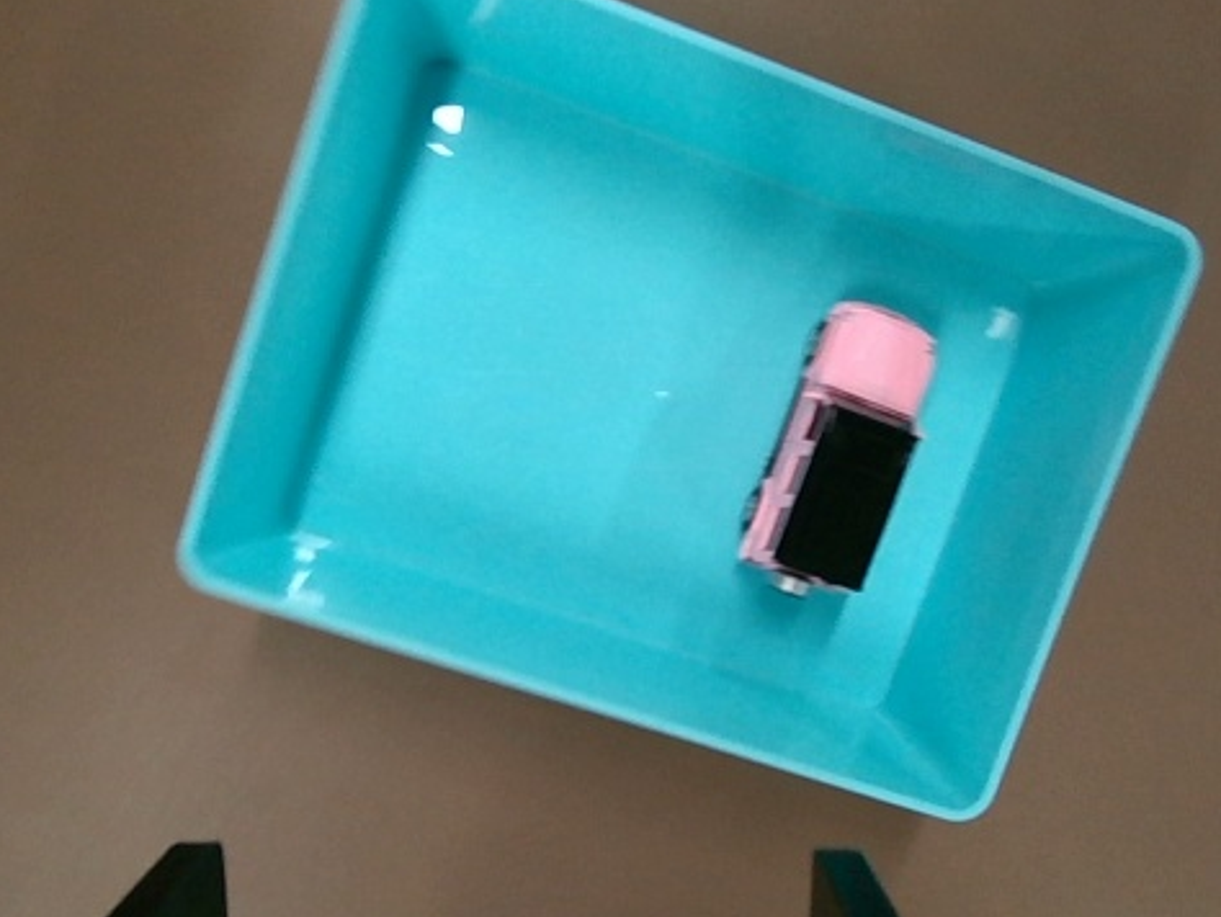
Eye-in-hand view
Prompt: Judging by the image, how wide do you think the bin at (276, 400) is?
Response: 32.8 cm

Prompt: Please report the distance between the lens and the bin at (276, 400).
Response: 39.6 cm

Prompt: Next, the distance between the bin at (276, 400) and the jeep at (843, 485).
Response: 23.6 cm

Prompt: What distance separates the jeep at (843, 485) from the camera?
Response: 42.2 cm

